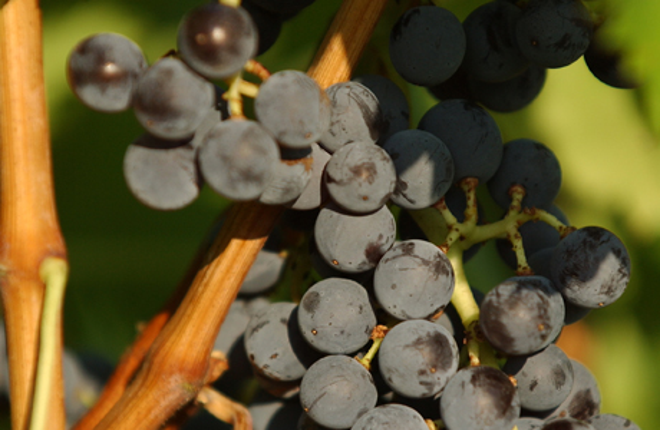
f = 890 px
> Find the depth of the spot at (5,273).
A. 6 inches
B. 4 inches
A. 6 inches
> depth from camera for the dark purple grape at (590,267)
A. 3 inches
B. 12 inches
C. 6 inches
D. 1 inch
C. 6 inches
> If I'm looking through this camera, how far away is the grape at (521,314)?
A. 3 inches
B. 1 inch
C. 6 inches
C. 6 inches
> Less than 10 inches from the camera: is that where the spot at (125,63) is?
A. No
B. Yes
B. Yes
> distance camera the spot at (593,20)
A. 6 inches
B. 3 inches
C. 4 inches
A. 6 inches
> What's the range from the camera to the spot at (270,321)?
A. 6 inches
B. 4 inches
C. 2 inches
A. 6 inches
